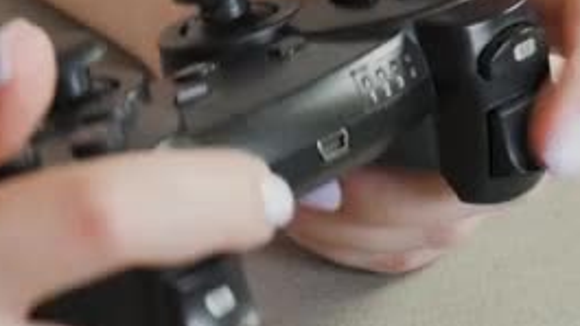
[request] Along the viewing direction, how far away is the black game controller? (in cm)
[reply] 48.1
